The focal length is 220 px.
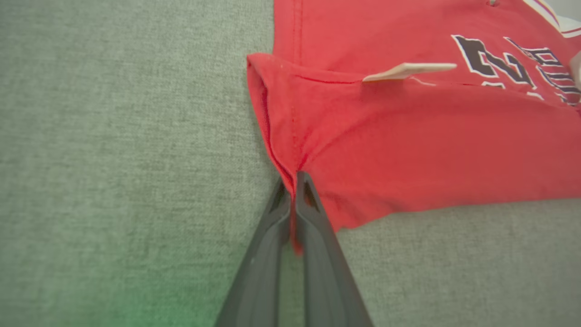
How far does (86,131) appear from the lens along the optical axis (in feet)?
0.283

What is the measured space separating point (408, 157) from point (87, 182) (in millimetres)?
149

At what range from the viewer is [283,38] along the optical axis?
0.125 metres

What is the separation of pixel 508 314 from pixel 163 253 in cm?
17.6

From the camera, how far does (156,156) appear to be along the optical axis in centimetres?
9.0

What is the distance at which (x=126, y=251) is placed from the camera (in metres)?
0.079

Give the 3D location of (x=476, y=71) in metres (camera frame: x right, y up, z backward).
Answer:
(0.143, 0.079, -0.163)

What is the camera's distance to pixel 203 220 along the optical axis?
0.287 feet

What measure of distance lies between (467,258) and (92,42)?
0.710 feet

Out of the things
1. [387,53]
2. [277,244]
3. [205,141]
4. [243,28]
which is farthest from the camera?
[387,53]

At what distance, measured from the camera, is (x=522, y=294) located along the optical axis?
4.61 inches

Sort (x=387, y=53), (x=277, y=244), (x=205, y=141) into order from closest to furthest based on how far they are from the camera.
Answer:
1. (x=277, y=244)
2. (x=205, y=141)
3. (x=387, y=53)

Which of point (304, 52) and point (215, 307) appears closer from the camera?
point (215, 307)

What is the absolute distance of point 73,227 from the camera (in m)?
0.077

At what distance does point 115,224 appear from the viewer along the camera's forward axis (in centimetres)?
8.0

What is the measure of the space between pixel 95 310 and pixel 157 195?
44 millimetres

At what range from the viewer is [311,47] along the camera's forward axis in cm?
13.1

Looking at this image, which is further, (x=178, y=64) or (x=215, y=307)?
(x=178, y=64)

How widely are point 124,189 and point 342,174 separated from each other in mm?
93

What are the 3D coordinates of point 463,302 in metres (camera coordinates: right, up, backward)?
(0.087, -0.065, -0.106)

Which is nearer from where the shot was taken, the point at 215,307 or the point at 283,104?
the point at 215,307

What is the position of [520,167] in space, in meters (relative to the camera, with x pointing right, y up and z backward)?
(0.153, 0.004, -0.139)

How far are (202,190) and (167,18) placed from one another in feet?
0.318
